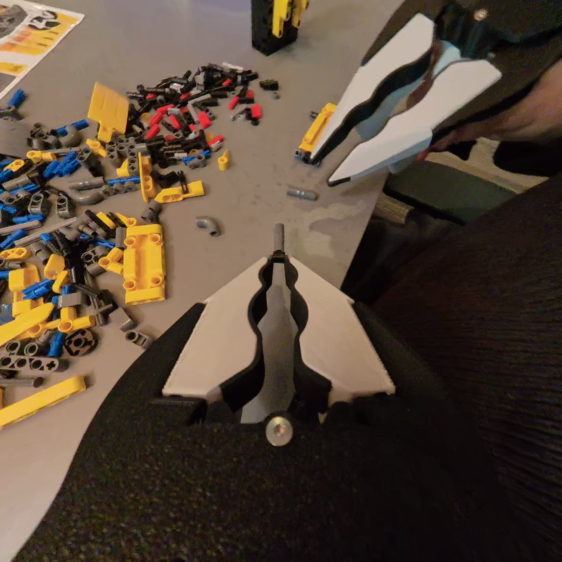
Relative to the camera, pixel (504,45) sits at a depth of 13.1 centimeters.
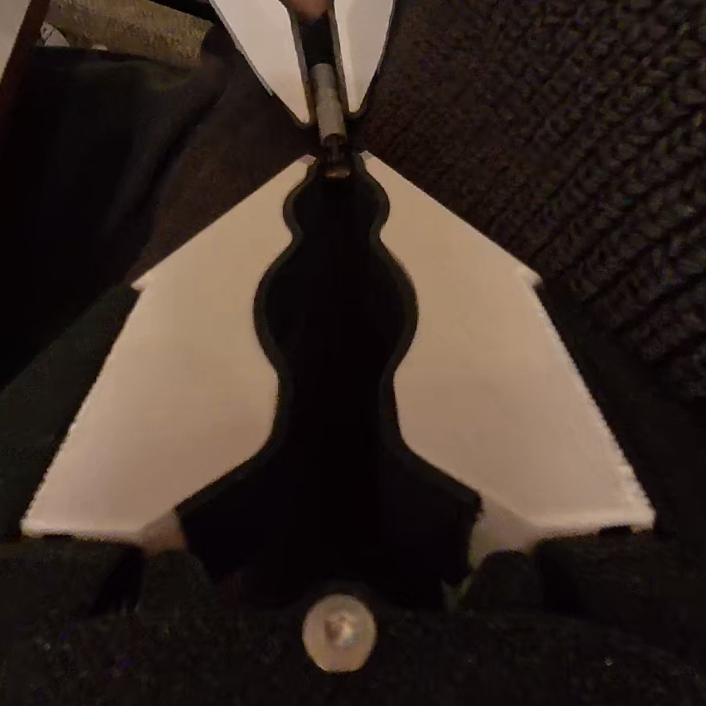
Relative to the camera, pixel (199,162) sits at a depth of 20.1 centimeters.
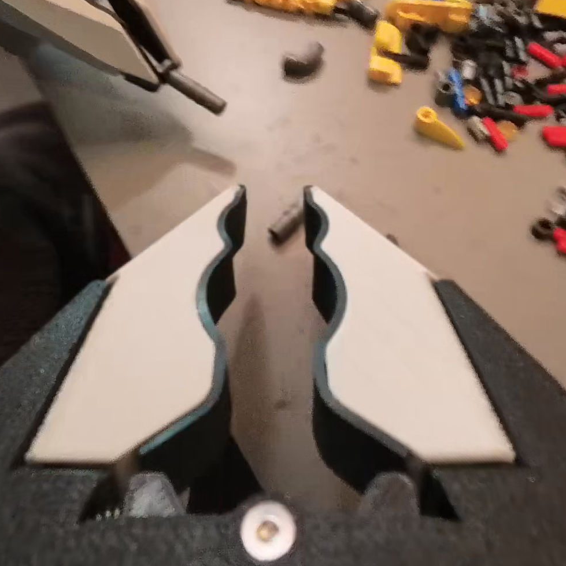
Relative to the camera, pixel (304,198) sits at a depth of 13.6 centimeters.
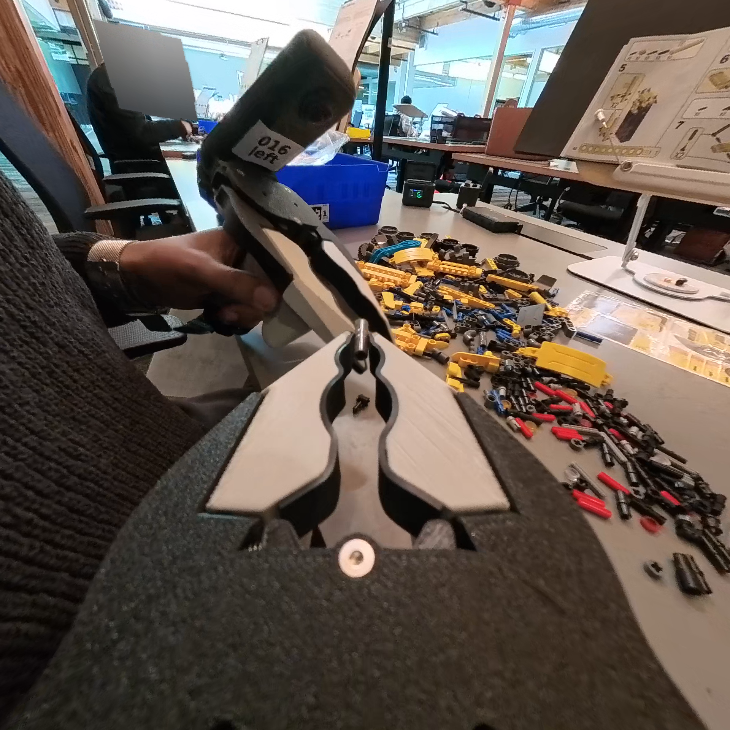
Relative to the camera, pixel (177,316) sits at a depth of 37.3 centimeters.
